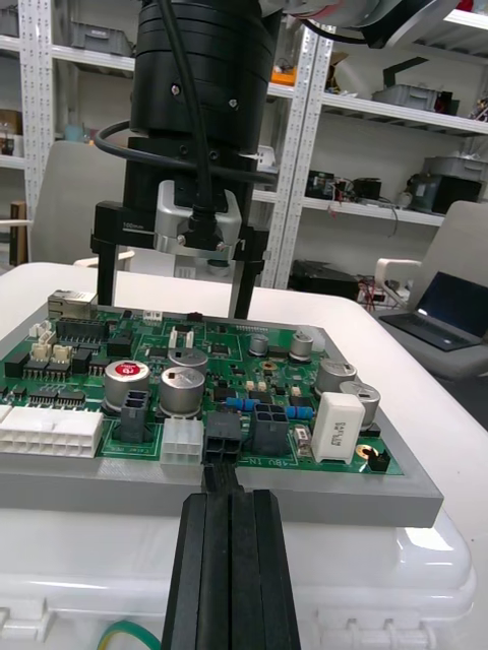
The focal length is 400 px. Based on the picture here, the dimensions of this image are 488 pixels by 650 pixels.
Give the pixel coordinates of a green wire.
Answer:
[131, 627]

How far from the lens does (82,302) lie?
0.245 m

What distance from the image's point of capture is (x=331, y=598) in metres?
0.156

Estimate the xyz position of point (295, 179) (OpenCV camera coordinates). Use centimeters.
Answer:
(32.6, -86.0, 236.8)

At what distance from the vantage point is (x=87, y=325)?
223 mm

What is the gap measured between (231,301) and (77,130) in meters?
2.555

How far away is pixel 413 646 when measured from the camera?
0.157m

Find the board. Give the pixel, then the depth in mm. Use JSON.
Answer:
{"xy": [253, 355], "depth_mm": 234}

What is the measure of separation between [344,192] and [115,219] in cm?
242.0

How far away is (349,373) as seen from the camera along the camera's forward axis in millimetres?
193

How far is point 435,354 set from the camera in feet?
4.483

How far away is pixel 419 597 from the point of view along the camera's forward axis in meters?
0.159

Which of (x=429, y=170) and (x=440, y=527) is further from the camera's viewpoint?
(x=429, y=170)

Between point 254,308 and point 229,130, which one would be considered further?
point 254,308

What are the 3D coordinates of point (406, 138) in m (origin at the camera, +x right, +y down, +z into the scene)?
(1.102, -1.235, 2.635)

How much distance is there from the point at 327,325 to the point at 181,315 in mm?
505

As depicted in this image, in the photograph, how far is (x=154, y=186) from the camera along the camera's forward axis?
9.16 inches

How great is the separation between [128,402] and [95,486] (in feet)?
0.105

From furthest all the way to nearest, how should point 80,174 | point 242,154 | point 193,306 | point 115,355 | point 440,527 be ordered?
point 80,174
point 193,306
point 242,154
point 115,355
point 440,527
